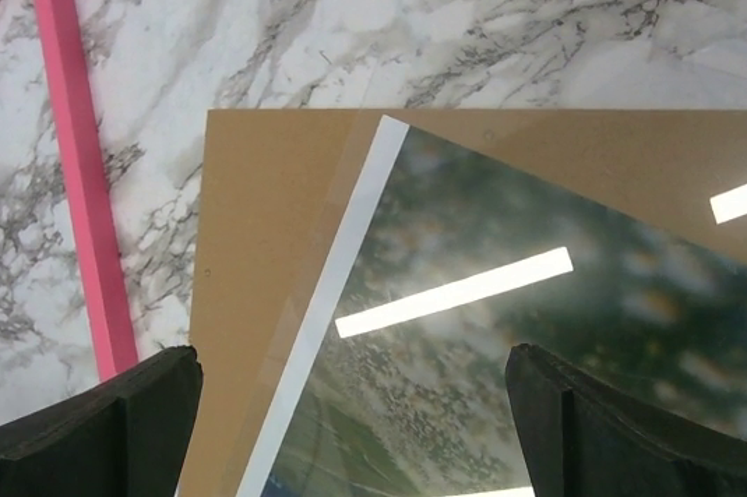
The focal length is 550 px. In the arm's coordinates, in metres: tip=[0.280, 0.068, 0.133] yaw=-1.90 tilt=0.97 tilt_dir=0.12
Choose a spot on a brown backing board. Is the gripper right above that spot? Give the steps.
Brown backing board: at (655, 166)
Where the gripper would land: (498, 321)
Error right in the picture ≈ 0.062 m
Error up in the picture ≈ 0.062 m
Picture right, in the arm's axes = (cos(yaw), sin(yaw)) = (cos(-1.90), sin(-1.90)) = (-0.323, -0.946)
Picture up, in the arm's axes = (-sin(yaw), cos(yaw)) = (0.946, -0.323)
Move = error right × picture right + error up × picture up = 0.062 × (-0.323, -0.946) + 0.062 × (0.946, -0.323) = (0.039, -0.079) m
Target = tip + move = (0.280, 0.068) + (0.039, -0.079) = (0.319, -0.011) m
Length of the move = √(0.039² + (-0.079)²) = 0.088 m
Lined up (within 0.02 m)? 0.088 ≥ 0.02, so no
